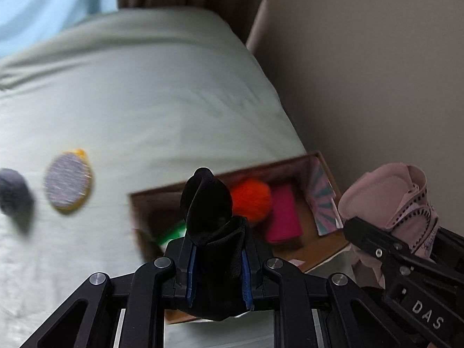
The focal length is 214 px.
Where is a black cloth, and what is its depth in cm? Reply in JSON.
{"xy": [209, 220], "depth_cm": 10.4}
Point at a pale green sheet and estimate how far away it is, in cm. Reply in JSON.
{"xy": [113, 94], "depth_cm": 39.7}
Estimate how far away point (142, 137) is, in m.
0.38
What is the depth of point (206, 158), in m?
0.39
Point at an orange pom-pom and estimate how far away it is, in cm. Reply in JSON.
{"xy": [252, 198], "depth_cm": 29.8}
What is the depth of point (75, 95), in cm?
37.7
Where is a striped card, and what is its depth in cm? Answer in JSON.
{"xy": [323, 195], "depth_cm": 31.6}
